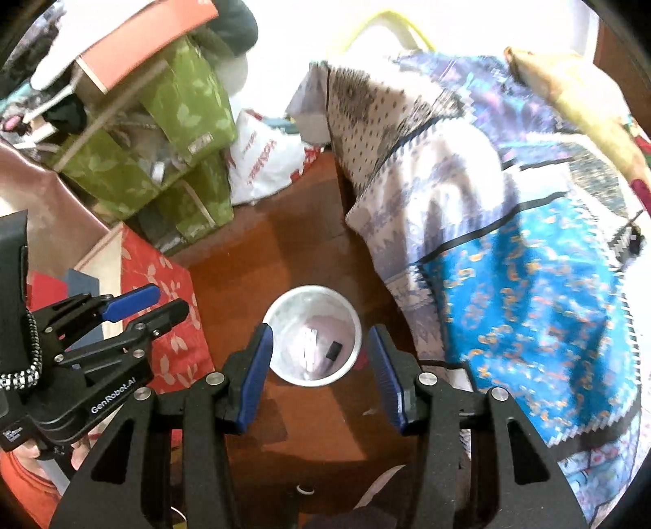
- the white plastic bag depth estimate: 73 cm
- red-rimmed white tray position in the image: not visible
